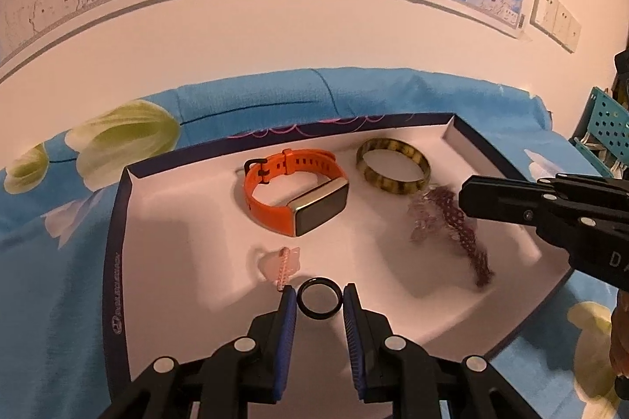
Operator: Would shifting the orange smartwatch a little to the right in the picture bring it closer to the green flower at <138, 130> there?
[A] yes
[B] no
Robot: B
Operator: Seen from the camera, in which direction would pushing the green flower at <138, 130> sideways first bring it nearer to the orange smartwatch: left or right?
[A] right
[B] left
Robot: A
